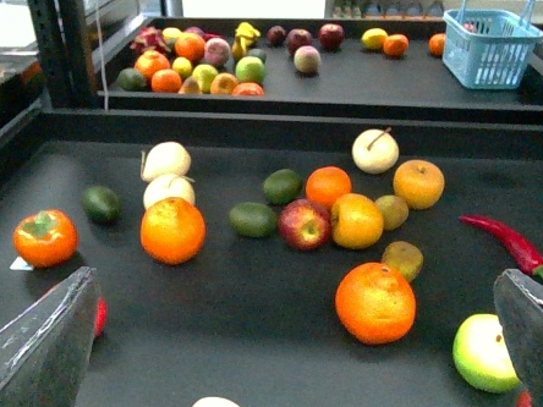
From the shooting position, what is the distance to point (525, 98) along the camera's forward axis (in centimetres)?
145.3

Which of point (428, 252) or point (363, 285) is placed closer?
point (363, 285)

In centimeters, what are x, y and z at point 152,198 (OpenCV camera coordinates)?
(-19.6, -0.8, 79.6)

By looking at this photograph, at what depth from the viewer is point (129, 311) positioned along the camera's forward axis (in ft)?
2.200

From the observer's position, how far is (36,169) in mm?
983

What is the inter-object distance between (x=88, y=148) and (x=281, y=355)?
684 millimetres

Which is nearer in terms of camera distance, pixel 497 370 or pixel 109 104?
pixel 497 370

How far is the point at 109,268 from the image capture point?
0.738m

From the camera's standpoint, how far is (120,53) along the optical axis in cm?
148.9

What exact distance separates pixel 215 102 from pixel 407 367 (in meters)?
0.780

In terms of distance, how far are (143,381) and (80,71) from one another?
0.739m

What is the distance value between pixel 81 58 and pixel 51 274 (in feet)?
1.733

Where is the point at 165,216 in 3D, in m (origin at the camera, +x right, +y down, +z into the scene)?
(-0.155, 0.019, 0.712)

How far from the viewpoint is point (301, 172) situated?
38.97 inches

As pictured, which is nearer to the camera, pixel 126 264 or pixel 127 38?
pixel 126 264

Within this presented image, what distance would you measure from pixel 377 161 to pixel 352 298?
429mm

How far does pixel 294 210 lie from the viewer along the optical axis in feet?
2.512

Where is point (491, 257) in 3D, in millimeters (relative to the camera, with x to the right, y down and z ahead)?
(345, 84, 781)

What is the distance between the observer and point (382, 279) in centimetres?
60.7

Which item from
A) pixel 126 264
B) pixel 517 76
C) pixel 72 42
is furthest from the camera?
pixel 517 76

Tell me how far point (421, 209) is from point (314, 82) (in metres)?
0.772

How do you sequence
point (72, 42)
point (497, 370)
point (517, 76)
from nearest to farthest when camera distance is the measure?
point (497, 370), point (72, 42), point (517, 76)

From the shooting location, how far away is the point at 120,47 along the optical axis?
1.521 m
